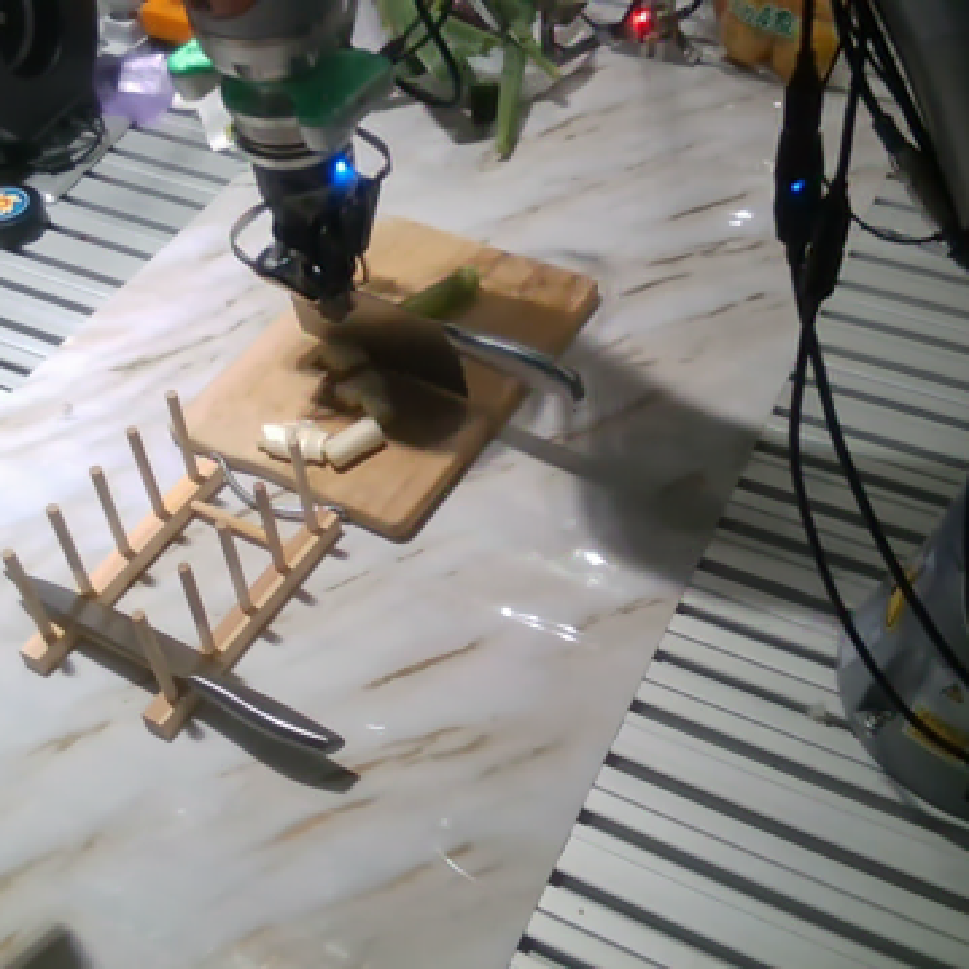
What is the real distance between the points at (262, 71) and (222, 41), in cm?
3.0
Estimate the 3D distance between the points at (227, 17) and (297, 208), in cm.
16.6
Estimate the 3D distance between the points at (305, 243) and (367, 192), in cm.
7.9
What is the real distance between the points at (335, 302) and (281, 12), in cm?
28.3
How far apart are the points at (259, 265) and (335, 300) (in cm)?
8.7
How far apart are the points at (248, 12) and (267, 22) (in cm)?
1.4
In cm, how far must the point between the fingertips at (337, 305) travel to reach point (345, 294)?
1.2
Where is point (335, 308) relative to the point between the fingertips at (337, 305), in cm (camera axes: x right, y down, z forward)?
0.0, 0.5, -2.0
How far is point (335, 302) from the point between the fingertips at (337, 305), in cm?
2.6
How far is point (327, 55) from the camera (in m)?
0.806
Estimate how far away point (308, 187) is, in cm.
87.9
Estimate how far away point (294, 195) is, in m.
0.885
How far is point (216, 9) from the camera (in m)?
0.752
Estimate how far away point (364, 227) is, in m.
0.985
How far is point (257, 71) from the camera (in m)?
0.791
